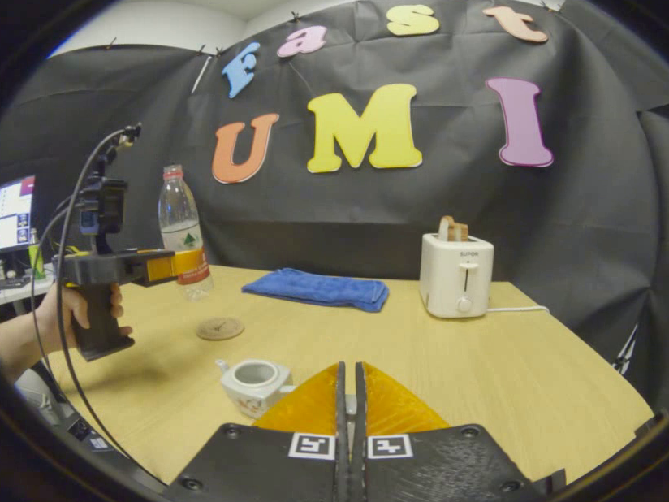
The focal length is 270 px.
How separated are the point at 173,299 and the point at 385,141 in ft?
2.42

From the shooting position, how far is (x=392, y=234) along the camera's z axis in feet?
2.24

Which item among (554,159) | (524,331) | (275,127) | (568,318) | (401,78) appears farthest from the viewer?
(275,127)

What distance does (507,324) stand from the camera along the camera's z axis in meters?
0.39

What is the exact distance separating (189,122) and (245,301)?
1.10 m

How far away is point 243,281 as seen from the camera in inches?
28.77

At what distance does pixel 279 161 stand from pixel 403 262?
548 mm

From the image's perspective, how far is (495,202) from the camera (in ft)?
1.79

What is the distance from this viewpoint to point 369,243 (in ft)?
2.34

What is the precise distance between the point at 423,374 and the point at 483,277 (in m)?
0.24

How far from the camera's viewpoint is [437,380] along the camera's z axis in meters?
0.27

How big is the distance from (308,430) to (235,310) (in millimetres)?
492

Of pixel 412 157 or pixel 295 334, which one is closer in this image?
pixel 295 334

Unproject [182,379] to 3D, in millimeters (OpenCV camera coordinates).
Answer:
(-207, 191, 258)

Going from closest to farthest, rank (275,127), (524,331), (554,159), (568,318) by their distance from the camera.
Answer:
(524,331) → (554,159) → (568,318) → (275,127)

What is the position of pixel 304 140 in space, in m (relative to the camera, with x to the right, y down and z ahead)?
(-0.101, -0.403, 0.762)

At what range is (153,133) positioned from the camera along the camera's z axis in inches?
34.85

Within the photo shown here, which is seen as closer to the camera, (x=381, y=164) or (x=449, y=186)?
(x=449, y=186)

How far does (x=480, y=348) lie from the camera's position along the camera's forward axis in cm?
32.8

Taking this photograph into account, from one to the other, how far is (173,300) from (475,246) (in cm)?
69.0

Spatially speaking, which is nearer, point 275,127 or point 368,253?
point 368,253

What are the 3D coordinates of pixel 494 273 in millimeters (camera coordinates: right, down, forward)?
(442, 71, 616)

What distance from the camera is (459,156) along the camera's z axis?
1.820 feet
